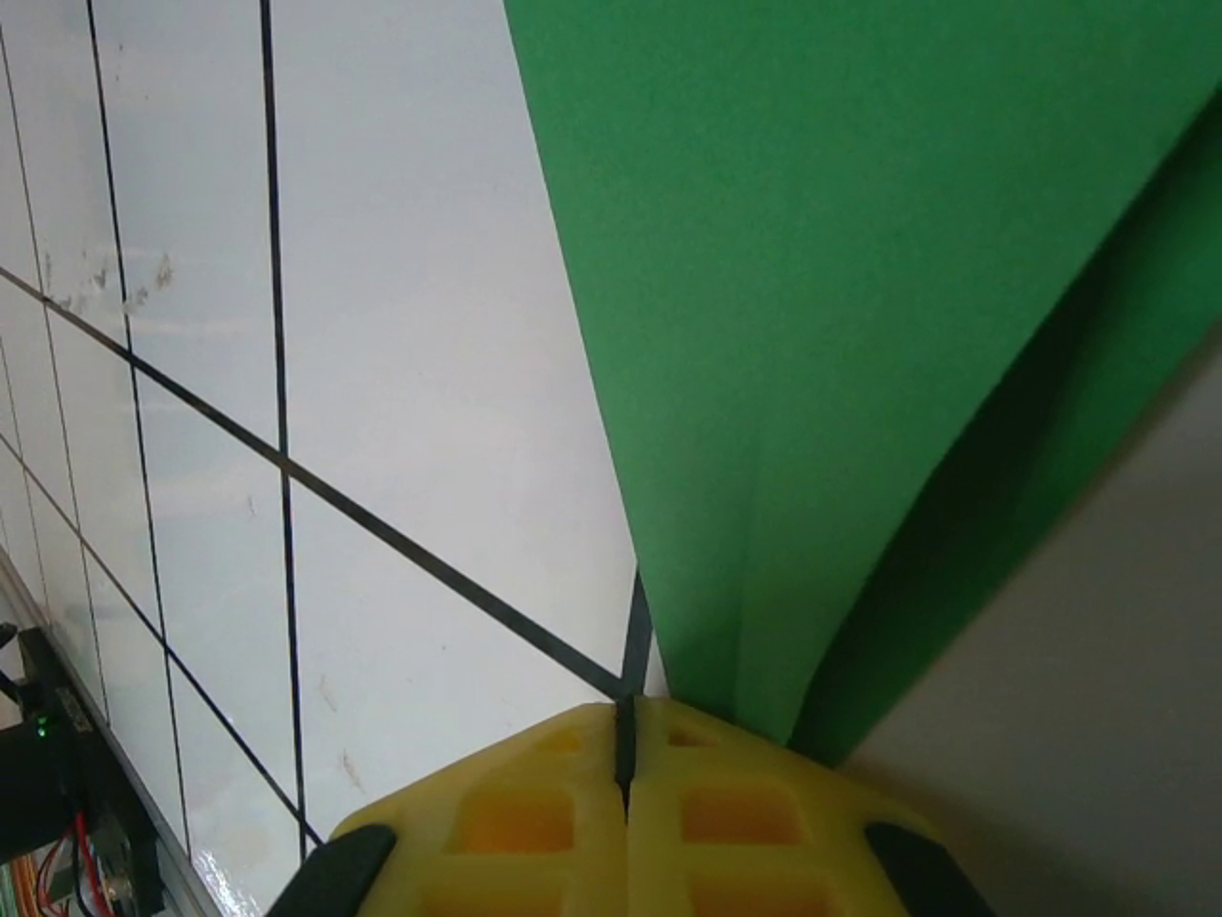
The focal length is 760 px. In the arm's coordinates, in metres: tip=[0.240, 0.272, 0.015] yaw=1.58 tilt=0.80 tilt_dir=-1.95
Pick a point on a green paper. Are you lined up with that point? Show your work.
Green paper: at (1142, 304)
Spot straight below the gripper: (657, 726)
Gap right in the picture ≈ 0.047 m
Gap up in the picture ≈ 0.052 m
Picture right, in the arm's axes = (cos(yaw), sin(yaw)) = (cos(1.58), sin(1.58)) = (-0.009, 1.000)
Picture up, in the arm's axes = (-sin(yaw), cos(yaw)) = (-1.000, -0.009)
Move = gap right × picture right + gap up × picture up = 0.047 × (-0.009, 1.000) + 0.052 × (-1.000, -0.009) = (-0.052, 0.047) m
New position = tip + move = (0.240, 0.272) + (-0.052, 0.047) = (0.188, 0.319) m
Length of the move = √((-0.052)² + 0.047²) = 0.070 m
Lined up (within 0.02 m)? 0.070 ≥ 0.02, so no
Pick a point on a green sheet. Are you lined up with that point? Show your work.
Green sheet: at (825, 209)
Spot straight below the gripper: (657, 726)
Gap right in the picture ≈ 0.025 m
Gap up in the picture ≈ 0.060 m
Picture right, in the arm's axes = (cos(yaw), sin(yaw)) = (cos(1.58), sin(1.58)) = (-0.009, 1.000)
Picture up, in the arm's axes = (-sin(yaw), cos(yaw)) = (-1.000, -0.009)
Move = gap right × picture right + gap up × picture up = 0.025 × (-0.009, 1.000) + 0.060 × (-1.000, -0.009) = (-0.060, 0.024) m
New position = tip + move = (0.240, 0.272) + (-0.060, 0.024) = (0.180, 0.296) m
Length of the move = √((-0.060)² + 0.024²) = 0.065 m
Lined up (within 0.02 m)? 0.065 ≥ 0.02, so no
